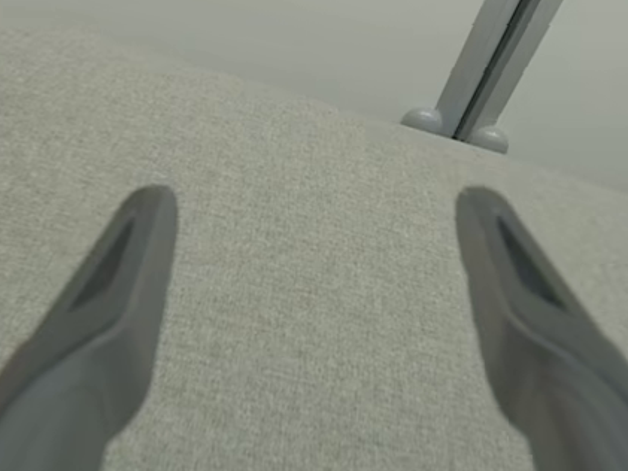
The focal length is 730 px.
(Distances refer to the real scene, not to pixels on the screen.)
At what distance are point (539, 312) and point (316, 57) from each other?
63.1 centimetres

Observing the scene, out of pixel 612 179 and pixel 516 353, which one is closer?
pixel 516 353

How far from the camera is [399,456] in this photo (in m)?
0.236

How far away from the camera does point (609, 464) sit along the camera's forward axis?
6.7 cm

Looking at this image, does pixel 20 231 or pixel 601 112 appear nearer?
pixel 20 231

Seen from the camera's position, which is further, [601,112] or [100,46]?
[601,112]

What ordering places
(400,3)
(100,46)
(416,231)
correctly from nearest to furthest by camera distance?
1. (416,231)
2. (100,46)
3. (400,3)

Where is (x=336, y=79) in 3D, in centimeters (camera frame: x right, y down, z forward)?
(2.3, -15.2, 69.8)

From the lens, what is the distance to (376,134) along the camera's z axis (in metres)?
0.415

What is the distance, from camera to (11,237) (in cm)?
26.2

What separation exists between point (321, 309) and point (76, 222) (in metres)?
0.096

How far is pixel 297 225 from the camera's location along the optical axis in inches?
12.37

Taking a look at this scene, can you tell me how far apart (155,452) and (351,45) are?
526 mm

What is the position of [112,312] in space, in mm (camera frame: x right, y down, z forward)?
(-23, 9, 86)

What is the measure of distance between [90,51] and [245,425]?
25.5cm

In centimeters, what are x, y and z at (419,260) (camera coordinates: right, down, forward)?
(4.7, 1.0, 31.9)

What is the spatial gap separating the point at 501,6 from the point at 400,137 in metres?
0.290

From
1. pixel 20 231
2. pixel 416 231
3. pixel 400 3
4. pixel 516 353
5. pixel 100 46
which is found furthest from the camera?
pixel 400 3

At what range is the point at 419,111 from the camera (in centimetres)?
70.9

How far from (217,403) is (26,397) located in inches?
6.34

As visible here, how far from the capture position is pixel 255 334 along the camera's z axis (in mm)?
259

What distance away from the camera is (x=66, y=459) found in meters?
0.075

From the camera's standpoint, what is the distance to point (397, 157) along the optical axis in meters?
0.397
